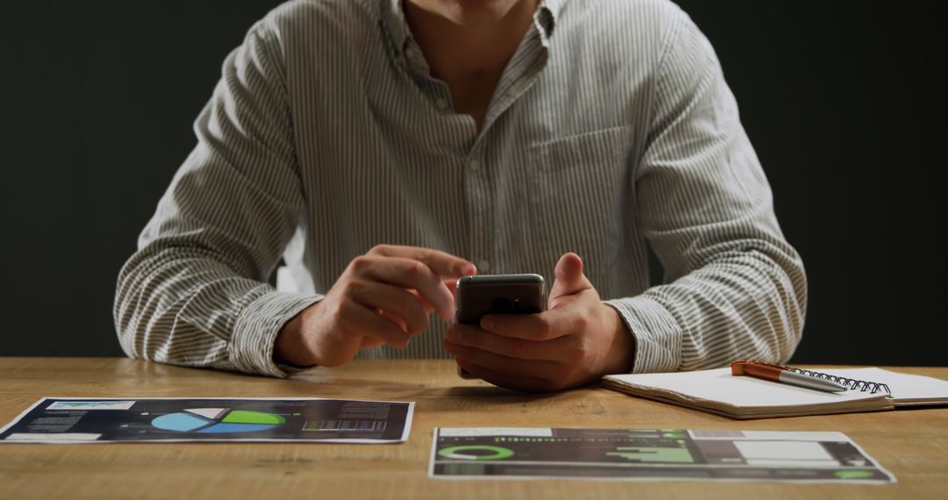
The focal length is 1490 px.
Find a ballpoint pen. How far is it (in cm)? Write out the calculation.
Location: (783, 375)
Opposite edges: (731, 364), (845, 389)
Apparent size = sqrt((845 - 731)^2 + (389 - 364)^2) = 117 px
Actual size: about 9.0 cm
Distance from the camera = focal length * actual size / apparent size = 1490 * 9.0 / 117 = 114.6 cm
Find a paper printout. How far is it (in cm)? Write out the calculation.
Location: (649, 454)
Opposite edges: (433, 451), (891, 477)
Apparent size = sqrt((891 - 433)^2 + (477 - 451)^2) = 459 px
Actual size: about 29.0 cm
Distance from the camera = focal length * actual size / apparent size = 1490 * 29.0 / 459 = 94.1 cm
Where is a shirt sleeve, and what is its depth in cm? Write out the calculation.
Location: (709, 226)
Opposite edges: (680, 13), (726, 363)
Apparent size = sqrt((726 - 680)^2 + (363 - 13)^2) = 353 px
Actual size: about 34.4 cm
Distance from the camera = focal length * actual size / apparent size = 1490 * 34.4 / 353 = 145.2 cm
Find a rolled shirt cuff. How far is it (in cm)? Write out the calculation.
Location: (265, 332)
Opposite edges: (243, 370), (288, 294)
Apparent size = sqrt((288 - 243)^2 + (370 - 294)^2) = 88 px
Actual size: about 7.6 cm
Distance from the camera = focal length * actual size / apparent size = 1490 * 7.6 / 88 = 128.7 cm
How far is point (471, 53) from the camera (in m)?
1.573
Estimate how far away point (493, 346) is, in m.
1.138
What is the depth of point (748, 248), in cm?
142.2
